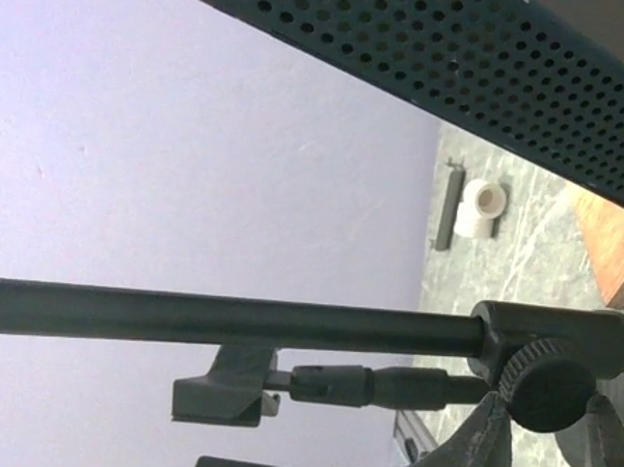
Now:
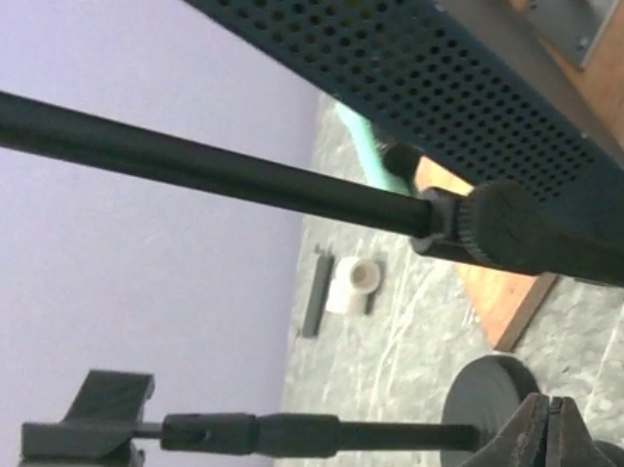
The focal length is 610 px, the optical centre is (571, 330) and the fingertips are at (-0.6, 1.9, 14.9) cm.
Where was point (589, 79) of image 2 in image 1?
out of view
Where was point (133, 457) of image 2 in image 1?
[267, 404]
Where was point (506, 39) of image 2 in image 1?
[613, 6]
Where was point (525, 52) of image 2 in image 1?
out of view
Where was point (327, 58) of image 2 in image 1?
[400, 64]
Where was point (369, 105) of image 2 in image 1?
[451, 109]
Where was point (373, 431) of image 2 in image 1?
[478, 384]
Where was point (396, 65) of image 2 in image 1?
[477, 65]
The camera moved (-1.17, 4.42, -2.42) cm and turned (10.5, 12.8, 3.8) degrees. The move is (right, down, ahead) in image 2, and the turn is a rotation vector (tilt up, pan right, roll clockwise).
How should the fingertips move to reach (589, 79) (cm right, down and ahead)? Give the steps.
Match in image 1: out of view, so can't triangulate
Depth ≈ 35.2 cm
Right of the camera = (x − centre x) × depth / focal length = (589 − 571) × 35.2 / 610 = 1.0 cm
Down from the camera = (y − centre y) × depth / focal length = (79 − 330) × 35.2 / 610 = -14.5 cm
From the fingertips = (right, down, depth) − fingertips = (1.0, -14.5, 35.2) − (-0.6, 1.9, 14.9) = (1.6, -16.4, 20.3) cm
Between the fingers? no
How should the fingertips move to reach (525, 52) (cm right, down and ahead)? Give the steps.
Match in image 1: out of view, so can't triangulate
Depth ≈ 27.2 cm
Right of the camera = (x − centre x) × depth / focal length = (525 − 571) × 27.2 / 610 = -2.1 cm
Down from the camera = (y − centre y) × depth / focal length = (52 − 330) × 27.2 / 610 = -12.4 cm
From the fingertips = (right, down, depth) − fingertips = (-2.1, -12.4, 27.2) − (-0.6, 1.9, 14.9) = (-1.5, -14.3, 12.3) cm
Between the fingers? no
